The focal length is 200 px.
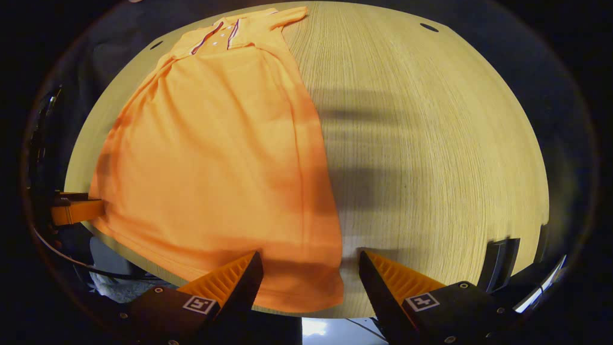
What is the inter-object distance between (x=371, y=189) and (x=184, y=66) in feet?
1.16

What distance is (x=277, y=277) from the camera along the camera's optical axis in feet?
0.45

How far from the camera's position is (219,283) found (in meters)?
0.09

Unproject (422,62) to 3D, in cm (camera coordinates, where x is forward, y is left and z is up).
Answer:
(21.0, -18.0, 19.6)

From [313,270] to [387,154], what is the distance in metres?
0.13

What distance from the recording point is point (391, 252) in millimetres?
136

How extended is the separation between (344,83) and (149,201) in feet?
0.89

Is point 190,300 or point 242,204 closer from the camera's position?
point 190,300

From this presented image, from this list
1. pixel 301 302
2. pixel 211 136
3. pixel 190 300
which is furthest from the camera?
pixel 211 136

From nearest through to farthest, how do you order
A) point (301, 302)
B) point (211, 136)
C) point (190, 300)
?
1. point (190, 300)
2. point (301, 302)
3. point (211, 136)

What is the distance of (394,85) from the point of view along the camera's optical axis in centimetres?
19.1

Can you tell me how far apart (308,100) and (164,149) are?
0.18 metres

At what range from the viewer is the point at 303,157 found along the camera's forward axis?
166 millimetres

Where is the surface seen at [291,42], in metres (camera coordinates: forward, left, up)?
(0.232, 0.023, 0.228)

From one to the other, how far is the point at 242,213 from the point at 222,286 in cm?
7.6

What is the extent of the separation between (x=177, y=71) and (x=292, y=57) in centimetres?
20.1

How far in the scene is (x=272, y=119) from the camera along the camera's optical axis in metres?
0.18

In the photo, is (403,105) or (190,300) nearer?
(190,300)

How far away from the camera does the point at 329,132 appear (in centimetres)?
17.3

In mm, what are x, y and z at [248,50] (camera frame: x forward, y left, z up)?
(222, 85, 207)

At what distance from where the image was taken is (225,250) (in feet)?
0.48

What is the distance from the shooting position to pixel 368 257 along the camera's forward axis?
12.6 cm

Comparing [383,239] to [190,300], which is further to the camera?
[383,239]
